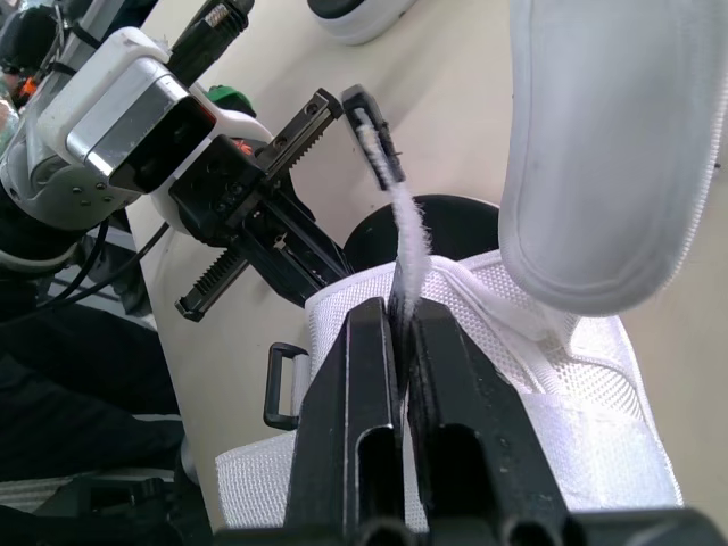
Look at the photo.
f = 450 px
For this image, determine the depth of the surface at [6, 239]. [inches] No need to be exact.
10
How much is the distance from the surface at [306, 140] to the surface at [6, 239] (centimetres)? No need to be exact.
20
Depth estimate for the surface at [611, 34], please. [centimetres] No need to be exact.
7
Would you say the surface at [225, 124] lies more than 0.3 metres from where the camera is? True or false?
false
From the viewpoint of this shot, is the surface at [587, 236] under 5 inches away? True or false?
true
